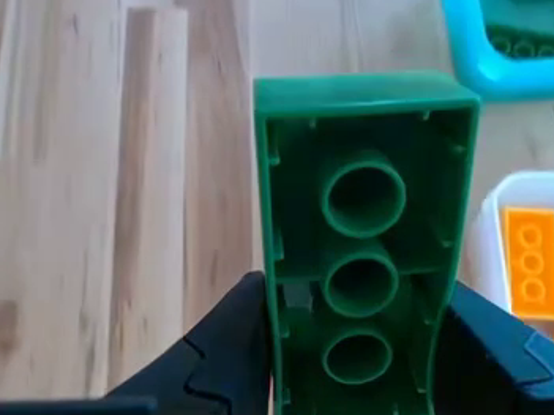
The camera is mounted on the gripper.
the point at (160, 284) z-depth: 0.320 meters.
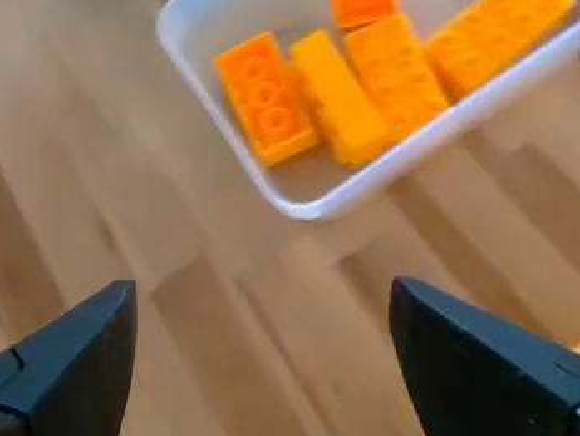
the point at (547, 172) z-depth: 0.278 meters.
